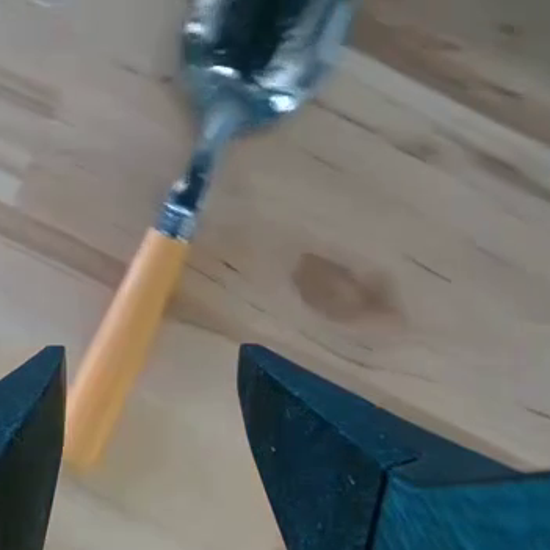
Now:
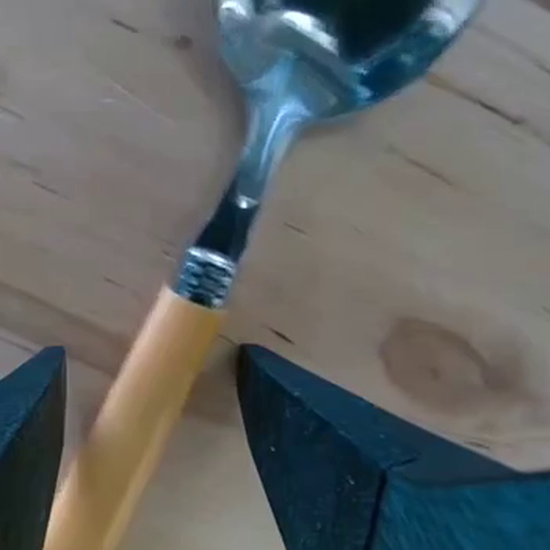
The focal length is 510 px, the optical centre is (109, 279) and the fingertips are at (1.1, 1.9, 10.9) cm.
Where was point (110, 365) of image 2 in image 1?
[114, 281]
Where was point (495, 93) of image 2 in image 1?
[356, 112]
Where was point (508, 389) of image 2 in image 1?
[379, 306]
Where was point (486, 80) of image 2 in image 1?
[349, 104]
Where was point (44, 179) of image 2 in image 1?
[80, 161]
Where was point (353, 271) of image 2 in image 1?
[274, 223]
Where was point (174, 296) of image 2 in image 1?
[156, 233]
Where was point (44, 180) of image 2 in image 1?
[81, 163]
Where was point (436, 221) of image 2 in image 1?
[326, 192]
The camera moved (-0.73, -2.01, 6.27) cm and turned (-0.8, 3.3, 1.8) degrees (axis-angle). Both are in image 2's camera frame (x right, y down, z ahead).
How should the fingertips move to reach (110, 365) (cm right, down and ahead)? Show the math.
Same point in image 1: (114, 281)
Lens distortion: small
Without the rotation = (114, 281) rotated by (0.8, -3.3, -1.8) degrees = (85, 274)
Disparity in y = 274 - 365 = -91 px
Pixels from centre = 274 - 279 = -5 px
Depth = (focal length * move down - pixels from centre * move ahead) / disparity = (510 * (-2.01) - (-5) * 6.27) / (-91) = (-1025.1 - (-31.35)) / (-91) = -993.75 / (-91) = 10.9 cm
Right of the camera = (x - centre x) * depth / focal length = (110 - 109) * 10.9 / 510 = 0.0 cm
Down from the camera = (y - centre y) * depth / focal length = (365 - 279) * 10.9 / 510 = 1.8 cm
Offset = (right, down, depth) - fingertips = (0.0, 1.8, 10.9) - (1.1, 1.9, 10.9) = (-1.1, -0.1, 0.0) cm
Is that point where the fingertips would close? yes
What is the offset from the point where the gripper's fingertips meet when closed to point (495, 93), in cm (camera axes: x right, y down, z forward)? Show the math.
Same point in image 1: (356, 112)
Lens distortion: small
Without the rotation = (356, 112) rotated by (0.8, -3.3, -1.8) degrees = (316, 101)
Disparity in x = 316 - 495 = -179 px
Pixels from centre = 316 - 109 = 207 px
Depth = (focal length * move right - pixels from centre * move ahead) / disparity = (510 * (-0.73) - 207 * 6.27) / (-179) = (-372.3 - 1297.89) / (-179) = -1670.19 / (-179) = 9.3 cm
Right of the camera ≈ 7.2 cm
Down from the camera ≈ -3.5 cm
Offset = (right, down, depth) - fingertips = (7.2, -3.5, 9.3) - (1.1, 1.9, 10.9) = (6.1, -5.4, -1.6) cm
Is that point where the fingertips would close? no
